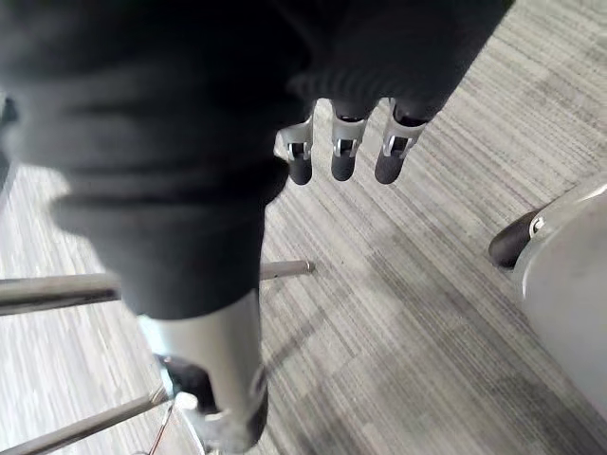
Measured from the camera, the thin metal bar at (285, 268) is 61.5 cm away.
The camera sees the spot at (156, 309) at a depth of 7.3 cm.
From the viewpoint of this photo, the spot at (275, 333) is 74.4 cm away.
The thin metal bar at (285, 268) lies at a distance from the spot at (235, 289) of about 54.1 cm.
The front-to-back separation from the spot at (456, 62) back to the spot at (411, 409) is 49.7 cm.
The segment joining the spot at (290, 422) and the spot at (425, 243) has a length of 53.2 cm.
